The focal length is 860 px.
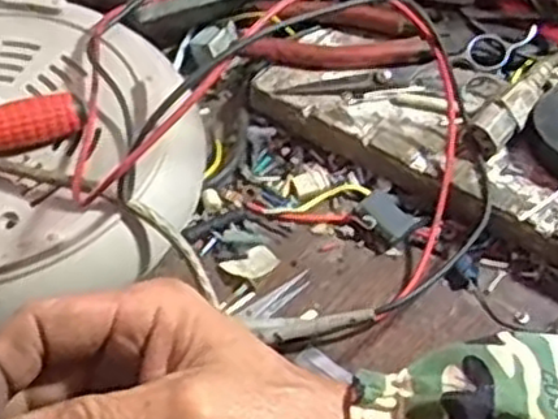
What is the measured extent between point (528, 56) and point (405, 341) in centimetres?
20.6

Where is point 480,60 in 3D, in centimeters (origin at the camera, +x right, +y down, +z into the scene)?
(12.4, -9.2, 52.4)

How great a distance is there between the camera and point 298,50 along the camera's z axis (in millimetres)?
538

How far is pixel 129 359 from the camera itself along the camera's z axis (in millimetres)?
297

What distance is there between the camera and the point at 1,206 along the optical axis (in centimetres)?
44.6

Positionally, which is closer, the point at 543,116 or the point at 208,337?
the point at 208,337

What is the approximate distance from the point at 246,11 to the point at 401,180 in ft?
0.548

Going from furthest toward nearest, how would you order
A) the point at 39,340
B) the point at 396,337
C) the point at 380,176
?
the point at 380,176, the point at 396,337, the point at 39,340

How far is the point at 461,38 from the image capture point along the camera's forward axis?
0.532m

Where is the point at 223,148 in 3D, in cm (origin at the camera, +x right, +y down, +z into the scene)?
(-3.3, -3.6, 52.9)

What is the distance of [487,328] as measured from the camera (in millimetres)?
436

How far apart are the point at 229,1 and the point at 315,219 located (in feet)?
0.529

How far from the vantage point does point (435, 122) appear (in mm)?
499

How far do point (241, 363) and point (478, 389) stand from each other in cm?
8.2

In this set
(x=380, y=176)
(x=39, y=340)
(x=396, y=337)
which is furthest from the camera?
(x=380, y=176)

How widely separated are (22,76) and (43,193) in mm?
87

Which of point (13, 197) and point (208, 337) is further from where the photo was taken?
point (13, 197)

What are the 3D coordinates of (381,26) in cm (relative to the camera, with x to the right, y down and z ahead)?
(6.7, -11.9, 55.8)

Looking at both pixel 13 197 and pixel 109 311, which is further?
pixel 13 197

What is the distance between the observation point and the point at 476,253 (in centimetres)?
46.8

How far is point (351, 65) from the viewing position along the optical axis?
1.764ft

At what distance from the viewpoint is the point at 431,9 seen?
0.558m

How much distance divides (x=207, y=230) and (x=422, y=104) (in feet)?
0.487
